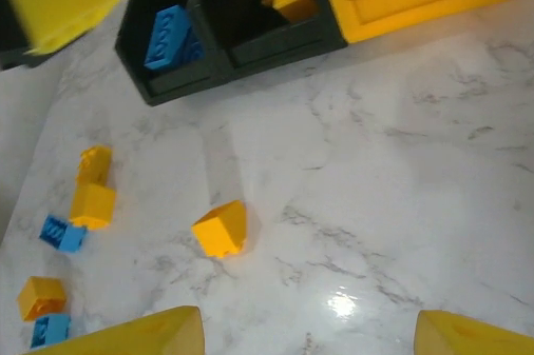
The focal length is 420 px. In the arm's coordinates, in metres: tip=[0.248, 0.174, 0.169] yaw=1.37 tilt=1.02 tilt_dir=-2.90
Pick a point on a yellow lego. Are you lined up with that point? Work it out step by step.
Yellow lego: at (218, 230)
Going straight down, the gripper lands at: (490, 351)
Offset right in the image: about -0.174 m
Offset up in the image: about 0.088 m
Image right, in the arm's axes = (cos(yaw), sin(yaw)) = (cos(1.37), sin(1.37)) = (0.199, 0.980)
Image up, in the arm's axes = (-sin(yaw), cos(yaw)) = (-0.980, 0.199)
Move = offset right * image right + offset up * image up = -0.174 * (0.199, 0.980) + 0.088 * (-0.980, 0.199) = (-0.121, -0.153) m
Goal = tip + move = (0.248, 0.174) + (-0.121, -0.153) = (0.127, 0.021) m
Distance to move = sqrt((-0.121)^2 + (-0.153)^2) = 0.195 m
Lined up (within 0.02 m)? 0.195 >= 0.02, so no
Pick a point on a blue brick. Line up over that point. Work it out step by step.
Blue brick: at (170, 30)
Going straight down, the gripper lands at: (490, 351)
Offset right in the image: about -0.243 m
Offset up in the image: about 0.305 m
Image right, in the arm's axes = (cos(yaw), sin(yaw)) = (cos(1.37), sin(1.37)) = (0.199, 0.980)
Image up, in the arm's axes = (-sin(yaw), cos(yaw)) = (-0.980, 0.199)
Move = offset right * image right + offset up * image up = -0.243 * (0.199, 0.980) + 0.305 * (-0.980, 0.199) = (-0.347, -0.177) m
Goal = tip + move = (0.248, 0.174) + (-0.347, -0.177) = (-0.099, -0.003) m
Distance to move = sqrt((-0.347)^2 + (-0.177)^2) = 0.390 m
Lined up before the move (within 0.02 m)? 0.390 >= 0.02, so no
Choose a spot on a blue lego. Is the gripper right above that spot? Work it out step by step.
Blue lego: at (50, 330)
Going straight down, the gripper lands at: (490, 351)
Offset right in the image: about -0.415 m
Offset up in the image: about 0.026 m
Image right, in the arm's axes = (cos(yaw), sin(yaw)) = (cos(1.37), sin(1.37)) = (0.199, 0.980)
Image up, in the arm's axes = (-sin(yaw), cos(yaw)) = (-0.980, 0.199)
Move = offset right * image right + offset up * image up = -0.415 * (0.199, 0.980) + 0.026 * (-0.980, 0.199) = (-0.108, -0.402) m
Goal = tip + move = (0.248, 0.174) + (-0.108, -0.402) = (0.140, -0.228) m
Distance to move = sqrt((-0.108)^2 + (-0.402)^2) = 0.416 m
Lined up (within 0.02 m)? 0.416 >= 0.02, so no
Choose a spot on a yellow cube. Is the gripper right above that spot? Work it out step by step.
Yellow cube: at (92, 208)
Going straight down, the gripper lands at: (490, 351)
Offset right in the image: about -0.375 m
Offset up in the image: about 0.148 m
Image right, in the arm's axes = (cos(yaw), sin(yaw)) = (cos(1.37), sin(1.37)) = (0.199, 0.980)
Image up, in the arm's axes = (-sin(yaw), cos(yaw)) = (-0.980, 0.199)
Move = offset right * image right + offset up * image up = -0.375 * (0.199, 0.980) + 0.148 * (-0.980, 0.199) = (-0.220, -0.338) m
Goal = tip + move = (0.248, 0.174) + (-0.220, -0.338) = (0.028, -0.164) m
Distance to move = sqrt((-0.220)^2 + (-0.338)^2) = 0.403 m
Lined up (within 0.02 m)? 0.403 >= 0.02, so no
